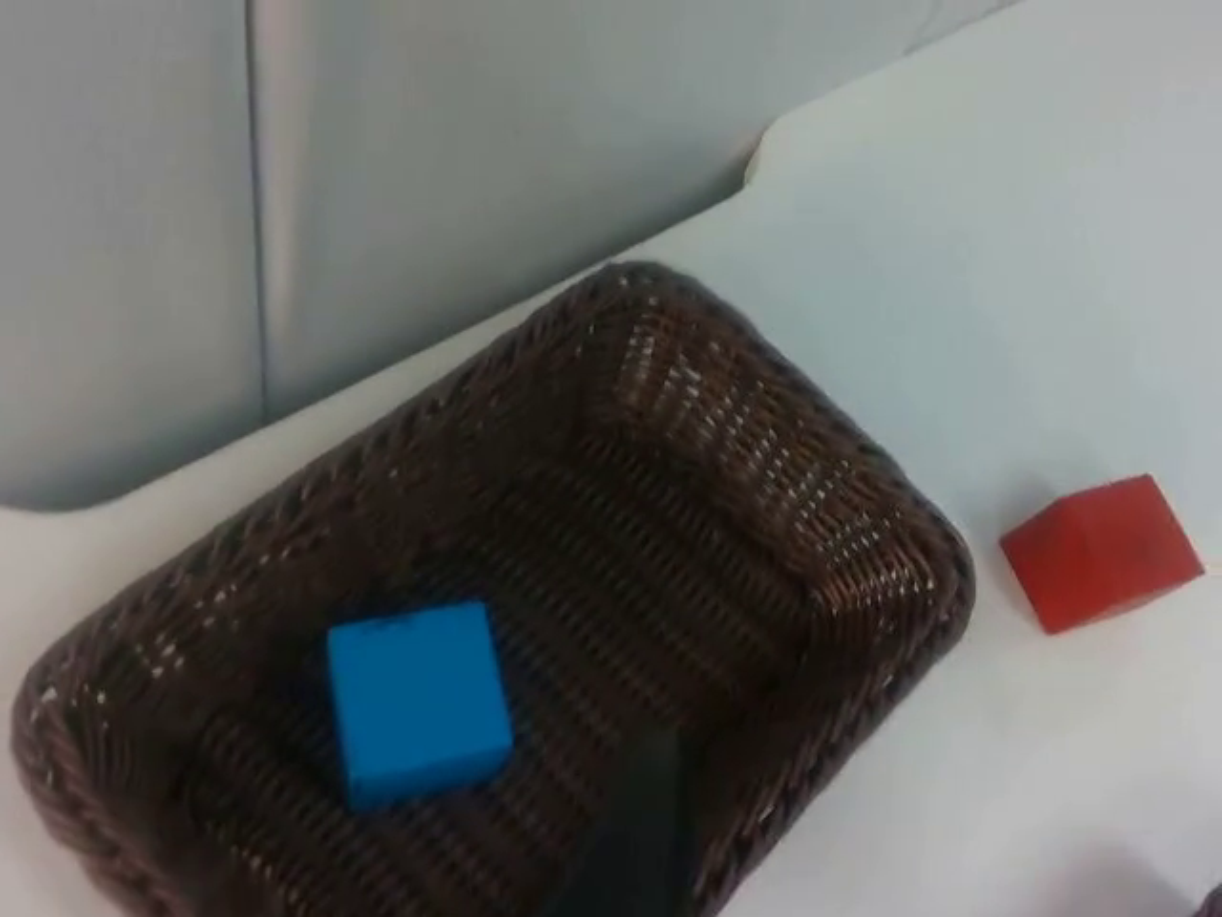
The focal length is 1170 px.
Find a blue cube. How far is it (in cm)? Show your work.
Location: (422, 715)
Endpoints: (402, 616), (434, 789)
Apparent span = √((434 − 402)² + (789 − 616)²) = 176 px
Real span ≈ 5.8 cm
Depth = focal length × real span ÷ apparent span = 1170 × 5.8 ÷ 176 = 38.6 cm
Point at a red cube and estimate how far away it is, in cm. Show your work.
Location: (1104, 549)
Endpoints: (1072, 495), (1128, 608)
Apparent span = √((1128 − 1072)² + (608 − 495)²) = 126 px
Real span ≈ 5.0 cm
Depth = focal length × real span ÷ apparent span = 1170 × 5.0 ÷ 126 = 46.4 cm
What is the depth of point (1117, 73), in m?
0.701
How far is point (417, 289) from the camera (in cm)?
51.1
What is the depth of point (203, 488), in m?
0.446
